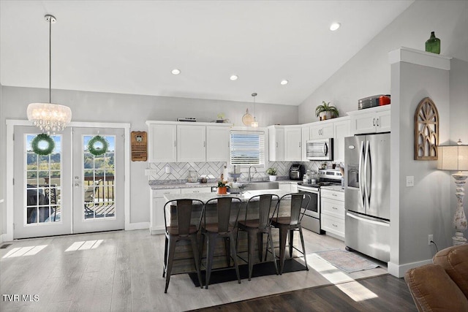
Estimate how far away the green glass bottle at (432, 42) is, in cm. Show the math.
Edge pixels: (432, 31), (432, 53)
Real size ≈ 28.2 cm
Size in pixels = 53 - 31 = 22 px
Focal length ≈ 300 px
Depth = focal length × real size / size in pixels = 300 × 28.2 / 22 = 384.5 cm
